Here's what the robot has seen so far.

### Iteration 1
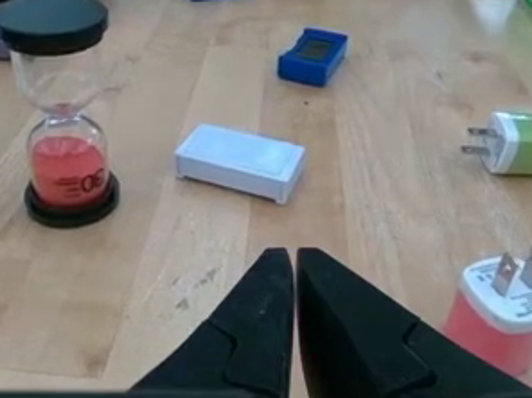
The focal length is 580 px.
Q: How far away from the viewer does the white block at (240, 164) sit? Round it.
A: 12 inches.
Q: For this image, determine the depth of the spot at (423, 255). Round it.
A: 11 inches.
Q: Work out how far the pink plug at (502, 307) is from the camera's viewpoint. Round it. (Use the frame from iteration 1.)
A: 8 inches.

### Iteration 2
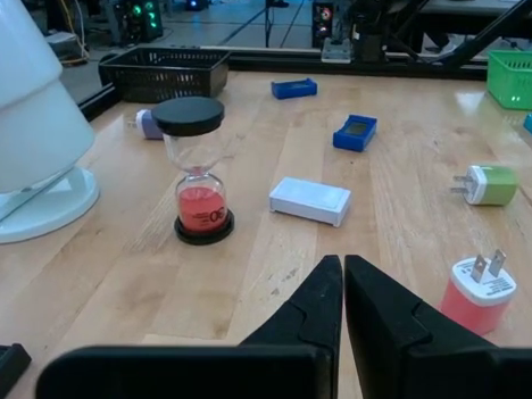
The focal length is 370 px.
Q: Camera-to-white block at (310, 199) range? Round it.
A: 12 inches.
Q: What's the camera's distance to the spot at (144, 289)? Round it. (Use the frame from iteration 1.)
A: 10 inches.

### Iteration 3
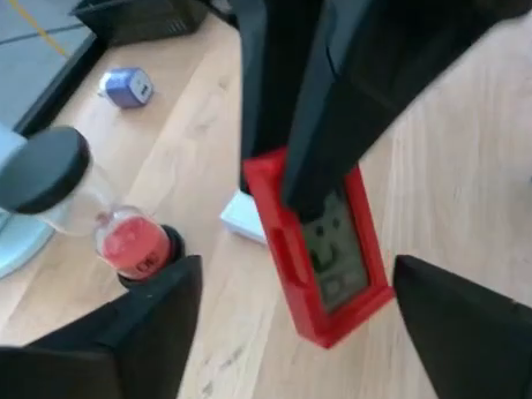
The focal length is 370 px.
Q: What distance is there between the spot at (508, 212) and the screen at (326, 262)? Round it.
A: 5 inches.
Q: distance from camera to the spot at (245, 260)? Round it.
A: 8 inches.
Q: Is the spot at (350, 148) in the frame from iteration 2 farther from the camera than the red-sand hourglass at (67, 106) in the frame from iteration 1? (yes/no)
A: Yes.
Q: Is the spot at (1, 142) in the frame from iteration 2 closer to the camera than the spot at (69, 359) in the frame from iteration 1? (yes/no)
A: No.

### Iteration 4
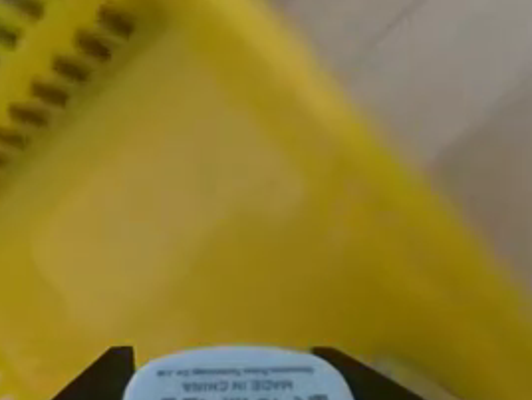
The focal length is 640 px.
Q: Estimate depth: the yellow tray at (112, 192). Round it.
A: 6 inches.
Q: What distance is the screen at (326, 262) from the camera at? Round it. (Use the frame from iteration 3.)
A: 4 inches.
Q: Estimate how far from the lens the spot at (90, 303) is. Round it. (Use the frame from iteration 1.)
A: 9 inches.
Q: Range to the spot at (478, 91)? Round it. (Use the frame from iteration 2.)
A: 21 inches.
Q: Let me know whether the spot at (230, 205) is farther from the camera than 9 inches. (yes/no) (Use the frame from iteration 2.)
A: Yes.
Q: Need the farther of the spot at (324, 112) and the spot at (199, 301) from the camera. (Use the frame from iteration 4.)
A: The spot at (199, 301).
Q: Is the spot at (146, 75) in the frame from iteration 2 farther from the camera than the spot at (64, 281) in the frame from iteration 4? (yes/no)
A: Yes.
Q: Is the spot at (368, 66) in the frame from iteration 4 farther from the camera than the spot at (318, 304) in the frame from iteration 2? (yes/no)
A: Yes.
